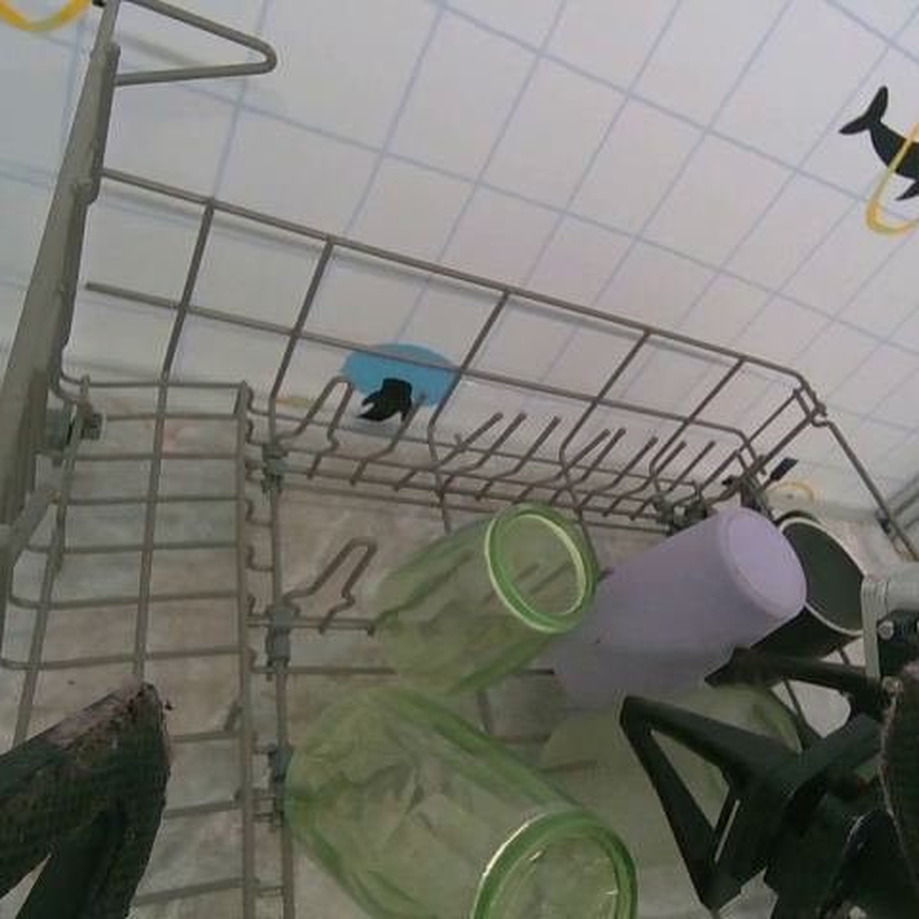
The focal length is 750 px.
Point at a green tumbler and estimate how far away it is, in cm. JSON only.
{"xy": [471, 607], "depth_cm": 34.1}
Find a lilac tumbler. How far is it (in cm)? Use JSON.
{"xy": [701, 594], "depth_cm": 36.0}
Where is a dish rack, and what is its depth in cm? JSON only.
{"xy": [186, 531], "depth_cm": 42.5}
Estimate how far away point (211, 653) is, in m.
0.374
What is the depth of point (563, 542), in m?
0.371
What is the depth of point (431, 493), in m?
0.544
